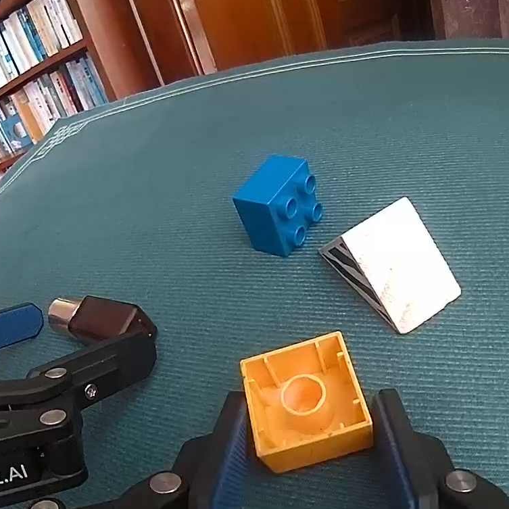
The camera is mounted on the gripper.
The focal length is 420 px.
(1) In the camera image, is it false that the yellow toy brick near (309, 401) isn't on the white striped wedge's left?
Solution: Yes
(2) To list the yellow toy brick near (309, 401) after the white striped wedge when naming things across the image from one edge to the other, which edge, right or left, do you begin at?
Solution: Right
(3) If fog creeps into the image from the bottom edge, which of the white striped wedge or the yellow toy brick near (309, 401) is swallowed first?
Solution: The yellow toy brick
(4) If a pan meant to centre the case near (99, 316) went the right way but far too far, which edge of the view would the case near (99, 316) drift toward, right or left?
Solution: Right
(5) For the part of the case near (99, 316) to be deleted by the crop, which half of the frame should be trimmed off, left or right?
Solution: Left
